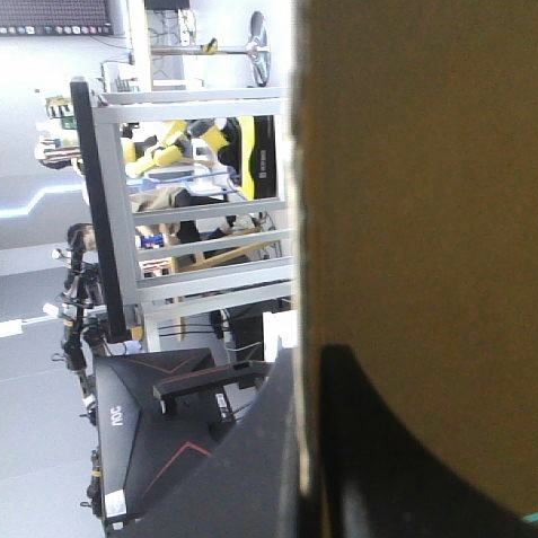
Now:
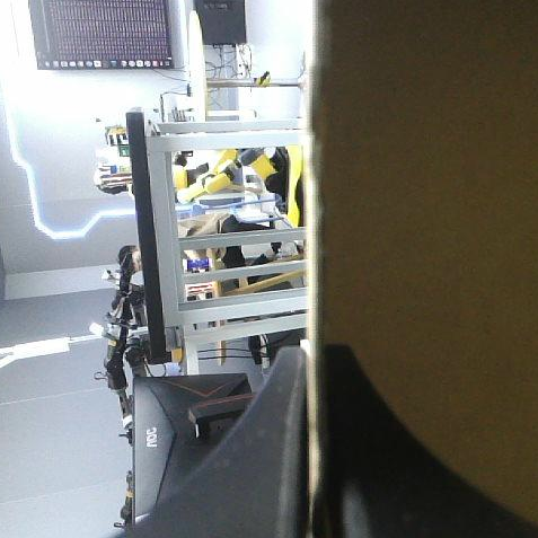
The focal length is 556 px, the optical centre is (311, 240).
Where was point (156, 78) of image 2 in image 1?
[95, 45]
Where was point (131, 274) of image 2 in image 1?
[83, 252]
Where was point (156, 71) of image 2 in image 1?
[94, 38]
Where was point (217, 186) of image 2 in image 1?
[167, 159]
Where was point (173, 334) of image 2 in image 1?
[132, 312]
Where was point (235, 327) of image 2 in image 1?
[194, 303]
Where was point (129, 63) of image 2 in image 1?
[64, 30]
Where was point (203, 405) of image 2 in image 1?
[168, 382]
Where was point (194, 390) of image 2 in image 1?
[157, 367]
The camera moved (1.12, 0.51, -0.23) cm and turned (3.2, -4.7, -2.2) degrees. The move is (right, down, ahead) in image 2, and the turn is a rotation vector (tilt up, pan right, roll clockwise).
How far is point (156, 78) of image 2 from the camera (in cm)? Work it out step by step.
In image 1: (95, 45)
Lens distortion: small
With the camera's turn undone = (95, 45) rotated by (-3.2, 4.7, 2.2) degrees = (156, 77)
Shift in y = 77 - 78 = -1 px, too small to triangulate
Estimated depth ~ 456.4 cm
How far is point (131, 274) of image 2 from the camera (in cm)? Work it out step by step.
In image 1: (83, 252)
Lens distortion: small
With the camera's turn undone = (83, 252) rotated by (-3.2, 4.7, 2.2) degrees = (133, 275)
Shift in x = 133 - 131 = 2 px, too small to triangulate
Estimated depth ~ 199.5 cm
